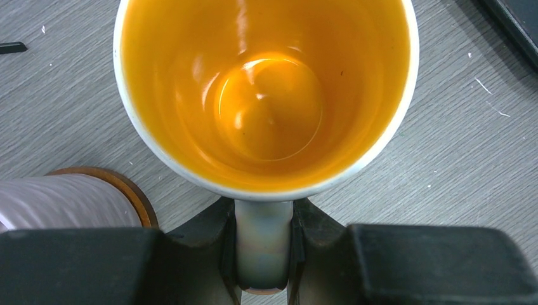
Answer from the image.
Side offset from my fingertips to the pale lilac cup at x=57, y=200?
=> 4.2 inches left, roughly.
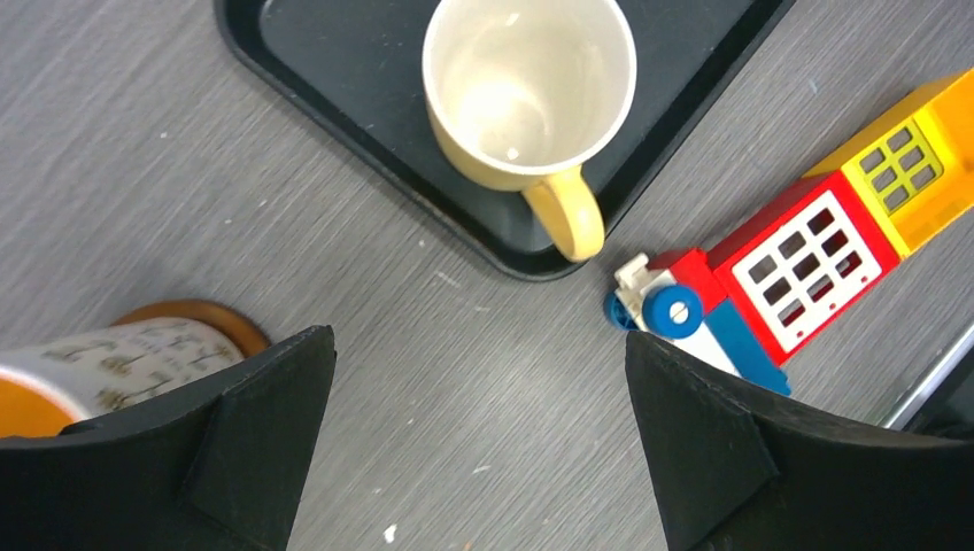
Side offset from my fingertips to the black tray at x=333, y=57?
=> 3.3 inches left, roughly.
